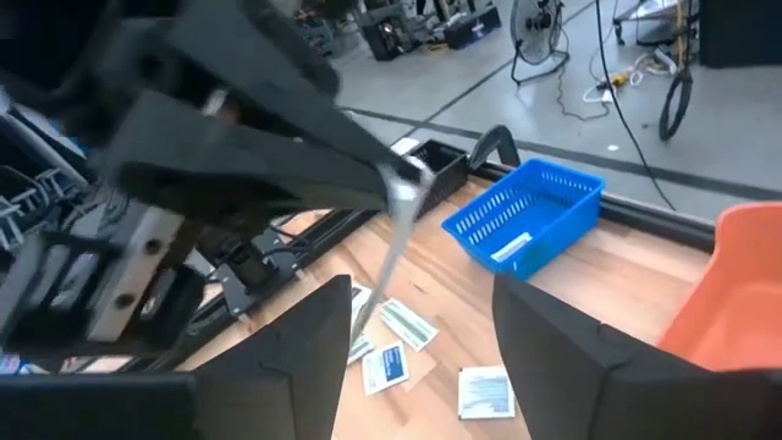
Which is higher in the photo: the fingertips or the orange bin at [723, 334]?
the fingertips
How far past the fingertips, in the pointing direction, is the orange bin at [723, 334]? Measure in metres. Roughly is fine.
0.16 meters
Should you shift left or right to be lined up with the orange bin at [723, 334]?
right
